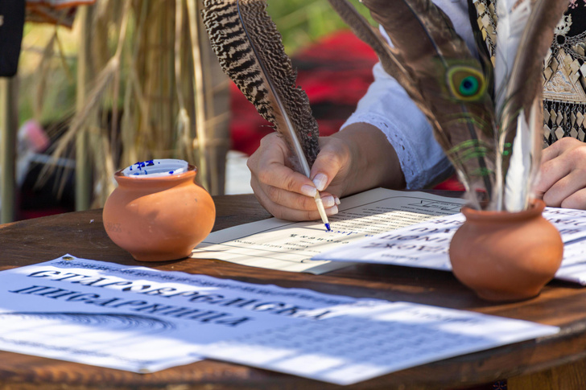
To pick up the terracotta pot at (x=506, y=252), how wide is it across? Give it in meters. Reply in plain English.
That'd be about 0.074 m.

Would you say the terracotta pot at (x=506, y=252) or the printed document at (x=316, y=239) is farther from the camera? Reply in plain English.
That's the printed document.

